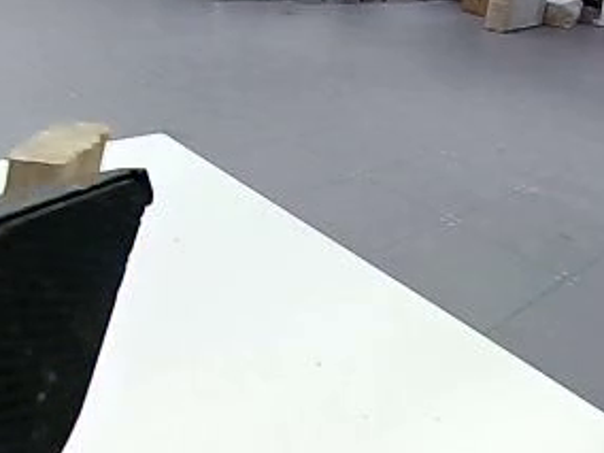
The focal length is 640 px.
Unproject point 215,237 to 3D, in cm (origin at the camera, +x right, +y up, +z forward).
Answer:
(-8.4, -0.9, 67.4)

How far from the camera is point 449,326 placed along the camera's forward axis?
0.553m

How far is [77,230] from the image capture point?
0.275 feet

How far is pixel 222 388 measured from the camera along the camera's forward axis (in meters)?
0.490

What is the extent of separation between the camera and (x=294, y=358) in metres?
0.518

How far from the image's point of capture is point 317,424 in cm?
46.1

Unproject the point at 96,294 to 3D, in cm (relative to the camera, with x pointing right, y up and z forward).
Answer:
(-2.5, -0.8, 8.9)

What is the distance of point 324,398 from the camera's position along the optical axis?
18.94 inches

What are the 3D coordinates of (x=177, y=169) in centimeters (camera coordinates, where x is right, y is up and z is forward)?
(-14.8, 7.2, 81.5)

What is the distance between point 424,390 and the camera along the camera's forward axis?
48.7 cm

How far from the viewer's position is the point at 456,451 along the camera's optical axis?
0.439m

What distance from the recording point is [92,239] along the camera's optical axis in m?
0.087
